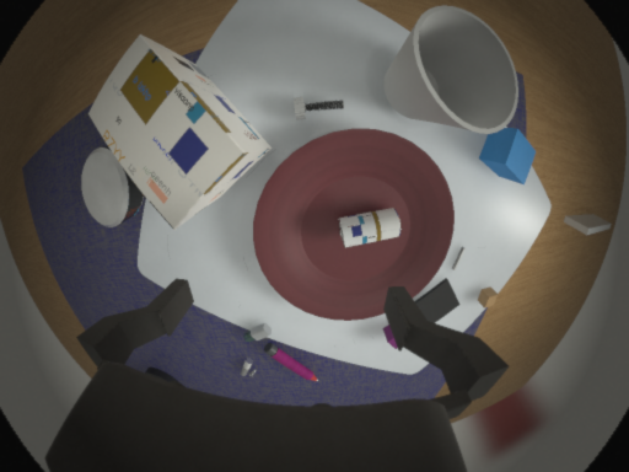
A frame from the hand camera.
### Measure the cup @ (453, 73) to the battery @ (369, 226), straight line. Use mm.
They're about 155 mm apart.

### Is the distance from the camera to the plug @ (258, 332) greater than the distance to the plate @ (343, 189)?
Yes.

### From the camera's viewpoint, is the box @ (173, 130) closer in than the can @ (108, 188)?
Yes.

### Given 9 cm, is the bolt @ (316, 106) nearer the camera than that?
No.

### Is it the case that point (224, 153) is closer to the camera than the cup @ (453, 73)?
Yes.

